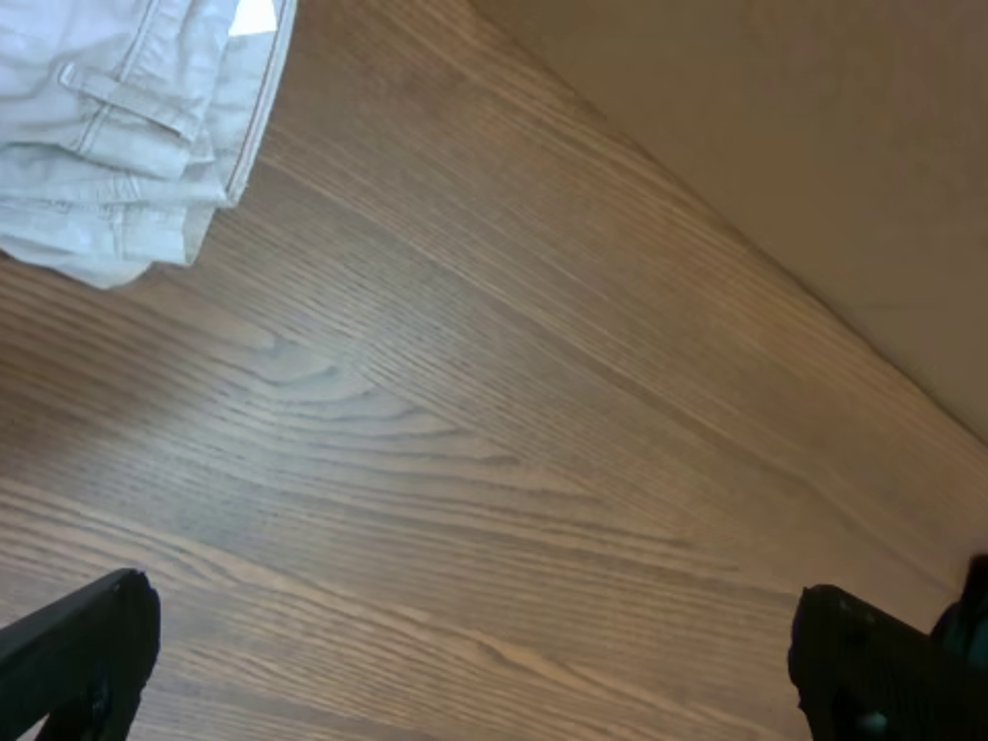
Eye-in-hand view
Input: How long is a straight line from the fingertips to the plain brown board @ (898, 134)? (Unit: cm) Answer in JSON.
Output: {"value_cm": 42.0}
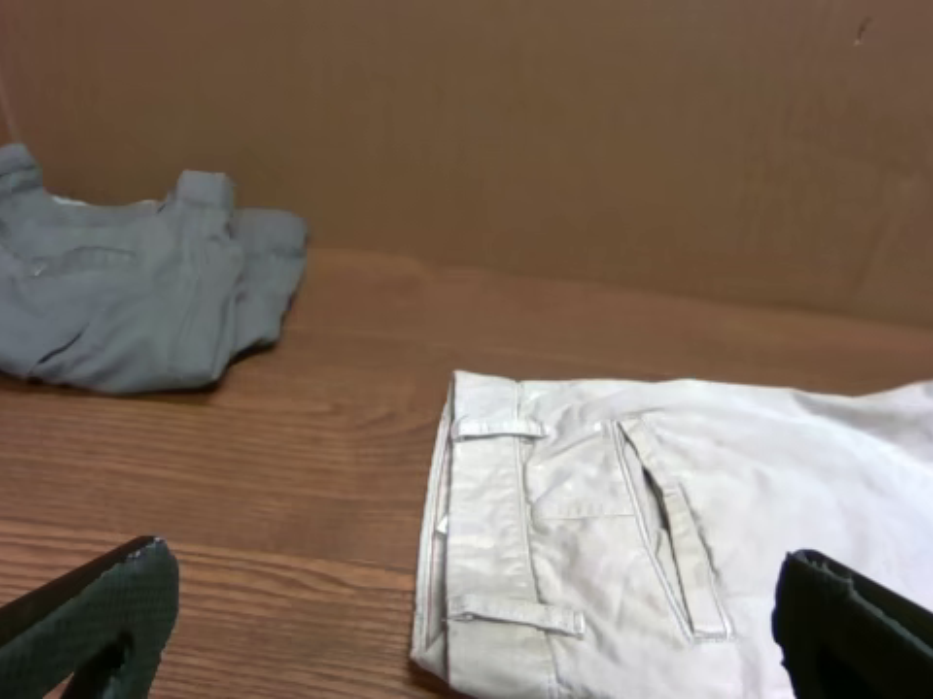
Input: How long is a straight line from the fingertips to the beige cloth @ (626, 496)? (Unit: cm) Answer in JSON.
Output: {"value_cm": 23.8}
